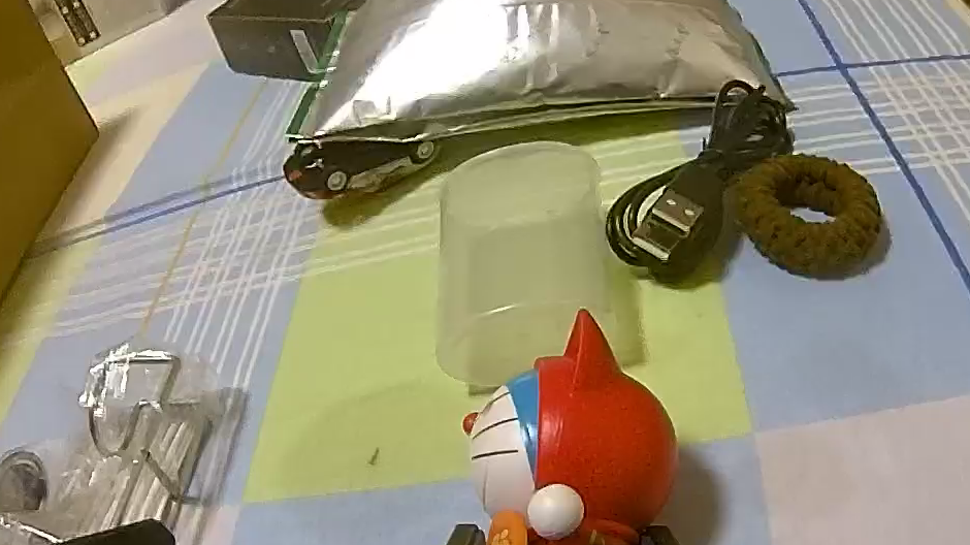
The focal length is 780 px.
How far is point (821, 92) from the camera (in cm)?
29.1
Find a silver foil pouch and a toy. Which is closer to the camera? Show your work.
Silver foil pouch: at (497, 43), depth: about 28.3 cm
Toy: at (572, 445), depth: about 13.6 cm
Depths: 13.6 < 28.3
Closer: toy
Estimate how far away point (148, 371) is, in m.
0.227
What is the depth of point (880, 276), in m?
0.223
